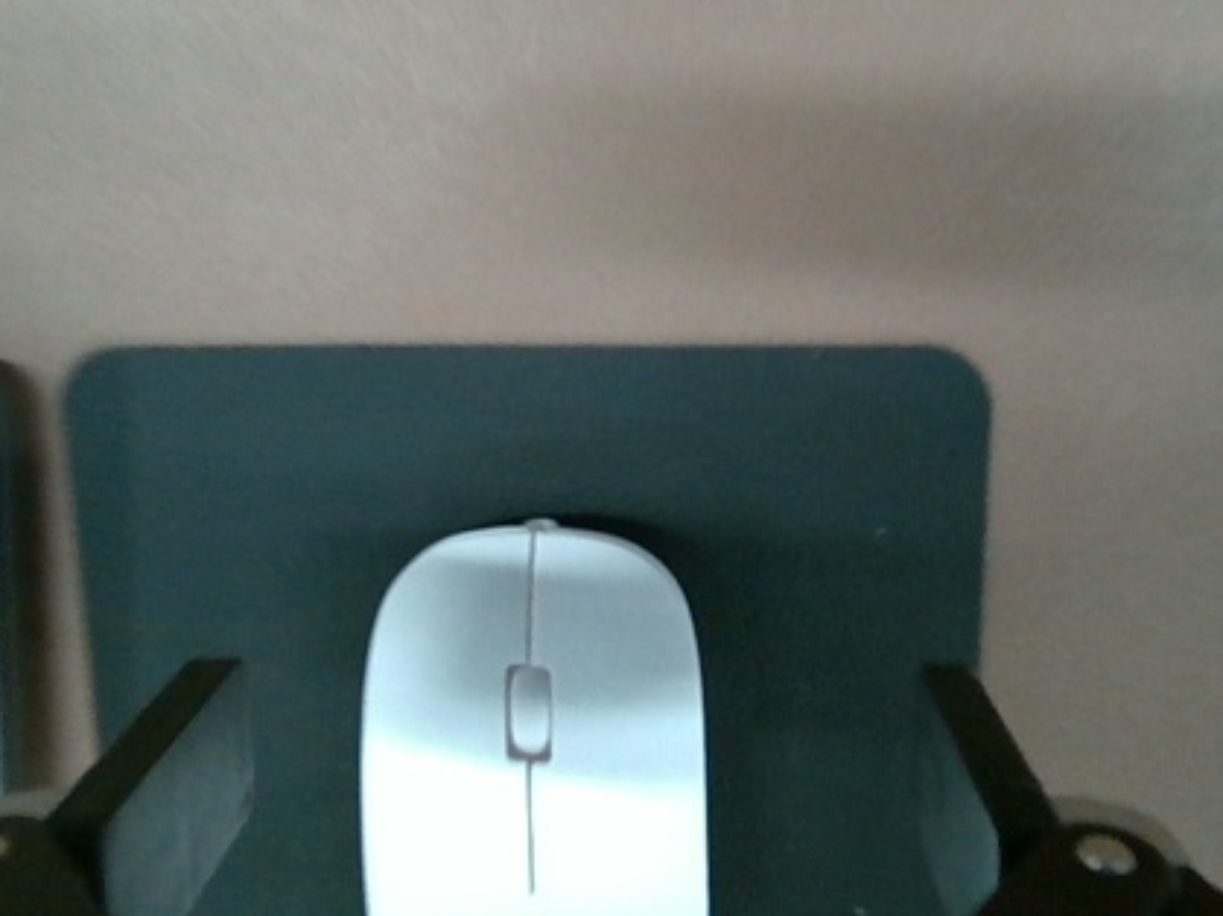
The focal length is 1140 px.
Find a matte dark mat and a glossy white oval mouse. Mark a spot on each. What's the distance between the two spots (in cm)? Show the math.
Matte dark mat: at (760, 491), depth ≈ 19.5 cm
Glossy white oval mouse: at (529, 745), depth ≈ 18.4 cm
Offset in the image plane ≈ 5.5 cm
Depth offset = 19.5 − 18.4 = 1.1 cm
Distance = √(offset in the image plane² + depth offset²) = √(5.5² + 1.1²) = 5.6 cm
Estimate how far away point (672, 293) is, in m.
0.190
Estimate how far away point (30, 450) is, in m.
0.199
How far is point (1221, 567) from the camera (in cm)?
19.3
